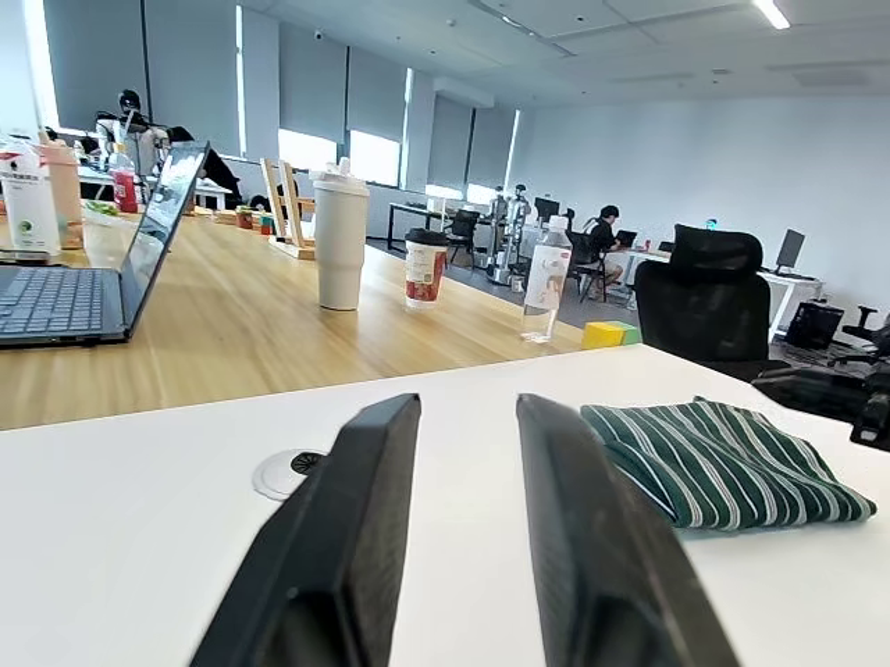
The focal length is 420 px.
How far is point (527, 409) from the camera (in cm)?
8.2
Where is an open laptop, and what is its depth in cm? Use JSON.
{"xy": [84, 278], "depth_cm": 57.5}
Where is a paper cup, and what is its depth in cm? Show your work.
Position in the image: (424, 267)
Endpoints: (426, 229), (426, 305)
Size in the image = 305 - 229 = 76 px
Physical size: about 13.2 cm
Depth = focal length * physical size / size in the image = 420 * 13.2 / 76 = 72.9 cm
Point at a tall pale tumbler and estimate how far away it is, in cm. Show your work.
Position in the image: (338, 236)
Endpoints: (313, 235), (364, 233)
Size in the image = sqrt((364 - 313)^2 + (235 - 233)^2) = 51 px
Physical size: about 7.7 cm
Depth = focal length * physical size / size in the image = 420 * 7.7 / 51 = 63.4 cm
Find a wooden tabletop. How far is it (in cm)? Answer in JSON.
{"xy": [249, 325], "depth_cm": 53.4}
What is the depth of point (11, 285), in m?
0.499
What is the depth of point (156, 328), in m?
0.476
